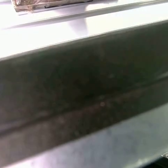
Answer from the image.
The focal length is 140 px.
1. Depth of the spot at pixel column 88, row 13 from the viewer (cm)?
21 centimeters
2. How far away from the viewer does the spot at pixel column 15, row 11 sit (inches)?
8 inches
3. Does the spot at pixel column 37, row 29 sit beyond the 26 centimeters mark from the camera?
no
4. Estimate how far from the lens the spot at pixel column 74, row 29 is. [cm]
21 centimeters
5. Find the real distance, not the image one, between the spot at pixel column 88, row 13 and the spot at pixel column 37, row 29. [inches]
3 inches
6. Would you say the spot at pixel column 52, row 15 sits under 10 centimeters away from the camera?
no
